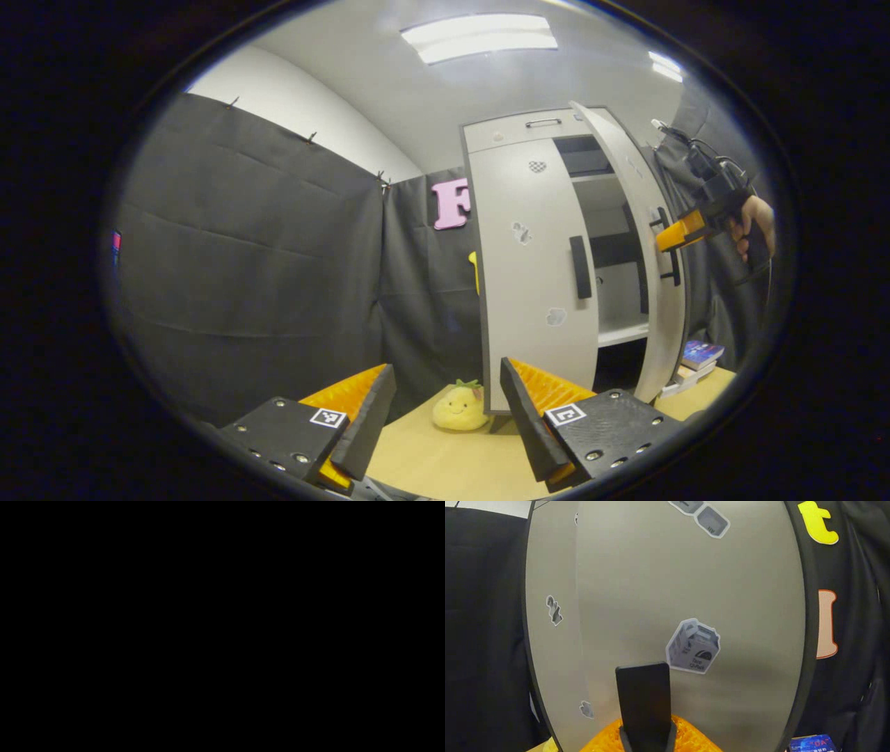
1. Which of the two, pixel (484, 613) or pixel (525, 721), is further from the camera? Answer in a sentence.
It's pixel (525, 721).
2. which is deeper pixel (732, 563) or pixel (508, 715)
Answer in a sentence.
That would be pixel (508, 715).
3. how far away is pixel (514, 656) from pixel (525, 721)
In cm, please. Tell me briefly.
roughly 46.4 cm
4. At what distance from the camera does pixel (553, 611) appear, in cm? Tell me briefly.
Roughly 33.3 cm from the viewpoint.
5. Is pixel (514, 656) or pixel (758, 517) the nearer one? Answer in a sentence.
Pixel (758, 517) is in front.
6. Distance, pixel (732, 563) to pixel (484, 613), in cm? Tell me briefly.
About 116.5 cm, straight-line.
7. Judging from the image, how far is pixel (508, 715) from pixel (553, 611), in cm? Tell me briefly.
Estimated: 104.3 cm.
